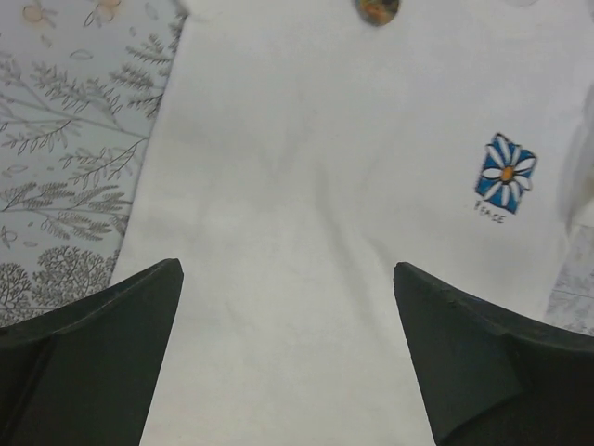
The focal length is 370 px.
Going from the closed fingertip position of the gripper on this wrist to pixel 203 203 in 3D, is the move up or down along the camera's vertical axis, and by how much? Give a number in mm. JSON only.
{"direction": "up", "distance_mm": 34}

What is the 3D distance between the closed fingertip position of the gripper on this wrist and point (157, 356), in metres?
0.057

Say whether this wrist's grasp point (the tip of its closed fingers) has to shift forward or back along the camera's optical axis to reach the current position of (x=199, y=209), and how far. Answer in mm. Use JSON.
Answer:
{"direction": "forward", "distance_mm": 105}

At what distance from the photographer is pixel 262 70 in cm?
26.1

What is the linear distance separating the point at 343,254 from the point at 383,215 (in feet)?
0.170

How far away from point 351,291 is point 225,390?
0.131m

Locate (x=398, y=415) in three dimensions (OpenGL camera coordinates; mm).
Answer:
(110, -191, -365)

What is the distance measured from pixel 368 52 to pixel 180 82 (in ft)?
0.508

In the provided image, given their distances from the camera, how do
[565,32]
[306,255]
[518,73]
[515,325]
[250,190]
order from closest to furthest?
1. [515,325]
2. [250,190]
3. [306,255]
4. [518,73]
5. [565,32]

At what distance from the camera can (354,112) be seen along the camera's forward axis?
0.298m

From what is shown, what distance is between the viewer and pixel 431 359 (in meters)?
0.112

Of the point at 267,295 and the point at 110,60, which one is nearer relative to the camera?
the point at 110,60

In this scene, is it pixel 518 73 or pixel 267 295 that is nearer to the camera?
pixel 267 295

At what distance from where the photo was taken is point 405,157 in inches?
12.82

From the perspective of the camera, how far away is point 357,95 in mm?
297

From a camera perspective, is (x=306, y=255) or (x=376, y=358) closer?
(x=306, y=255)

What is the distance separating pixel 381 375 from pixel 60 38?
363 mm

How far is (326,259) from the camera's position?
0.304 metres

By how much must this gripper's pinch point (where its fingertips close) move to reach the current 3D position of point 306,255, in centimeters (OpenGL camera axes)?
(1.5, -0.6, -14.6)

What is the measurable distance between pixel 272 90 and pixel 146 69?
8.7 cm

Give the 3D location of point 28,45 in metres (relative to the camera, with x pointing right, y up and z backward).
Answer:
(-0.147, 0.102, -0.202)

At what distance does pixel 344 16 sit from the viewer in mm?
283

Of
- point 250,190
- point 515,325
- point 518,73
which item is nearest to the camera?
point 515,325

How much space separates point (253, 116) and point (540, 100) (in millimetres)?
336

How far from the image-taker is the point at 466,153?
0.357 m

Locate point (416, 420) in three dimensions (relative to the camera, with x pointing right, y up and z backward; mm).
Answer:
(133, -203, -378)

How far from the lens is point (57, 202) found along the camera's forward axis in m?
0.218
